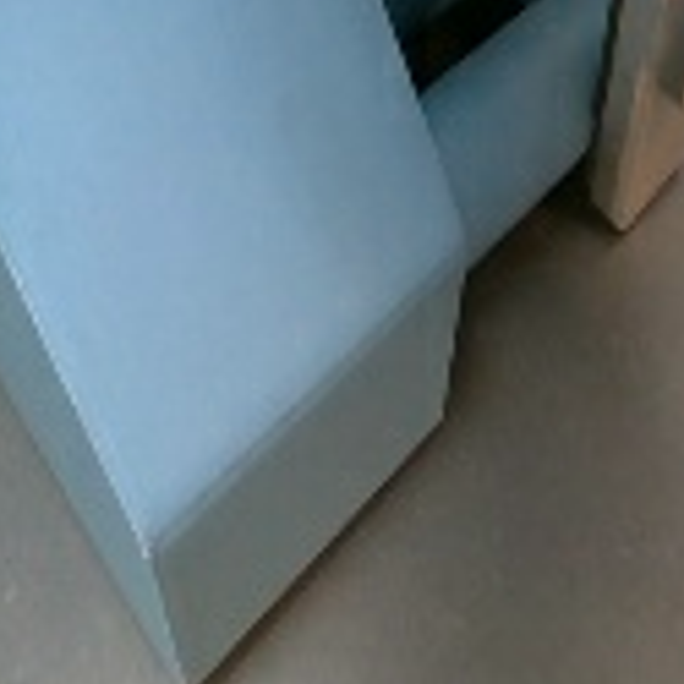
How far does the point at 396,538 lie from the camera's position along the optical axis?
0.11 m

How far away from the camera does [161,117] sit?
86mm

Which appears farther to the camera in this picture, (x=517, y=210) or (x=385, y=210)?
(x=517, y=210)

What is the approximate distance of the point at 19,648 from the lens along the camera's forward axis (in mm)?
110

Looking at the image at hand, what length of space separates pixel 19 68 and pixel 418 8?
0.08 m

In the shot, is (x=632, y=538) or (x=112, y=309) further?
(x=632, y=538)

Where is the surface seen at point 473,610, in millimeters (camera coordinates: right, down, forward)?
(17, 25, 109)

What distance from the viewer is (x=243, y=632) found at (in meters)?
0.11

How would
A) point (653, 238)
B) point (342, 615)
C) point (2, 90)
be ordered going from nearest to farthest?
1. point (2, 90)
2. point (342, 615)
3. point (653, 238)

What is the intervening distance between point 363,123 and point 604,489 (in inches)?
1.99

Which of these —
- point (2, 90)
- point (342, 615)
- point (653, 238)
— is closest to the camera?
point (2, 90)

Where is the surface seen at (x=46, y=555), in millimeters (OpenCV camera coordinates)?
(-36, 20, 115)

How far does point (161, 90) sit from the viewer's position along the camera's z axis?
8.6cm

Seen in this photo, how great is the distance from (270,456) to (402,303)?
0.064 feet

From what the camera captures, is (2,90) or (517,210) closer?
(2,90)

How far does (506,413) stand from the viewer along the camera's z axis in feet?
0.39

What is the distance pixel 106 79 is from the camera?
8.4cm

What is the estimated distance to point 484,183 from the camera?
116 mm

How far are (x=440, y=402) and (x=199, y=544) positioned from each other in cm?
3.5

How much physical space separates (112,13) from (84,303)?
21mm

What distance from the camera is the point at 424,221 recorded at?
0.325 ft

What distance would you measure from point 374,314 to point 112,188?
1.17 inches

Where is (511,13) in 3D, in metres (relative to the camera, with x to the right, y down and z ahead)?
(0.033, -0.048, 0.160)
